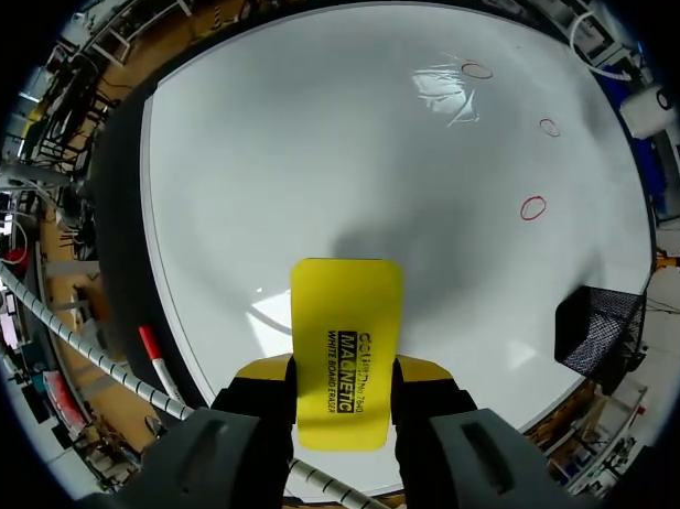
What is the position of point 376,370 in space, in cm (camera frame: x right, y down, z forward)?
(1.5, 4.8, 8.7)

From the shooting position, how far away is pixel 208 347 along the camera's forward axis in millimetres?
169

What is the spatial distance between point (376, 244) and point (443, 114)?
0.432ft

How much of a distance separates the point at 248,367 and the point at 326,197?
0.405ft

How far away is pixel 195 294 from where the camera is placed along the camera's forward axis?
0.555ft

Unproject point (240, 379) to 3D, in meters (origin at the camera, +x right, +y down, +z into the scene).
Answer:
(-0.038, 0.047, 0.073)

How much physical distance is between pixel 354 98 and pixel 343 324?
6.92 inches

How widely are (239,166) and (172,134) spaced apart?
107 mm

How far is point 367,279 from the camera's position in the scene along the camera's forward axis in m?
0.091

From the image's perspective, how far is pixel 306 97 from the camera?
165 millimetres

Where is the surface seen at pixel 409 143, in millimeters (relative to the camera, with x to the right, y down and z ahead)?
(54, -87, 162)

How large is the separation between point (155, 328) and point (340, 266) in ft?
0.729

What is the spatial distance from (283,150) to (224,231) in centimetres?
7.9

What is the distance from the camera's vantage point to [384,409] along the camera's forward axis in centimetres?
8.6

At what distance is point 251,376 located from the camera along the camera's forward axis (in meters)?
0.076

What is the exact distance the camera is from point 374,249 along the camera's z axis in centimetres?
16.3

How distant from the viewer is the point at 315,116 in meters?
0.165

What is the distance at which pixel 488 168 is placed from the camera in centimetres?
15.9
